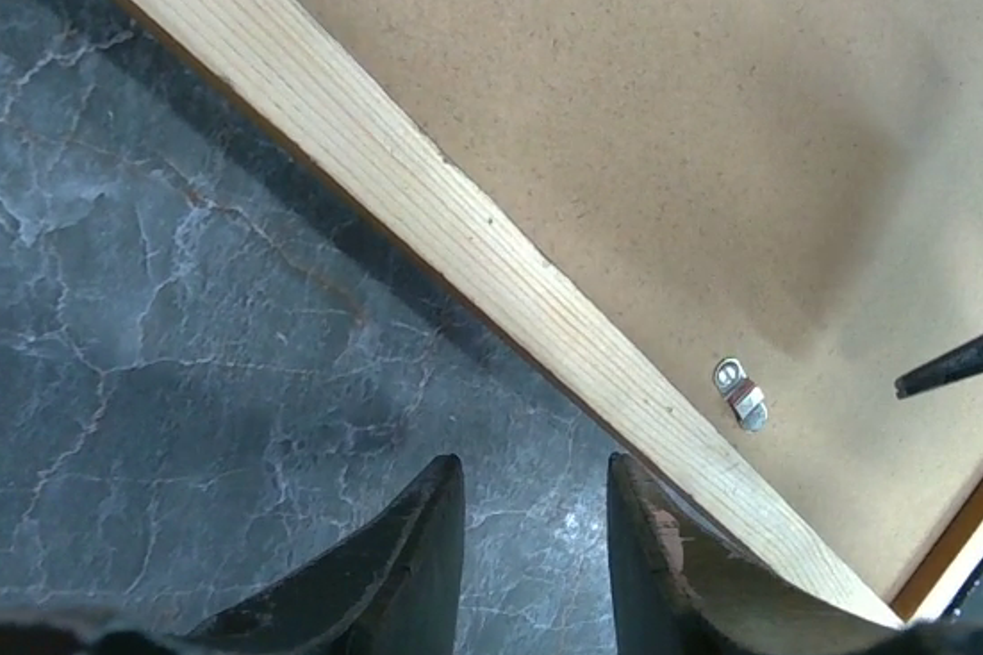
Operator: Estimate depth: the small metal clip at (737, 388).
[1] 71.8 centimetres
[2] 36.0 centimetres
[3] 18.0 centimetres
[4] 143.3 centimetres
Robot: 3
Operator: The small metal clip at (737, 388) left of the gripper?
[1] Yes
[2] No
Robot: 2
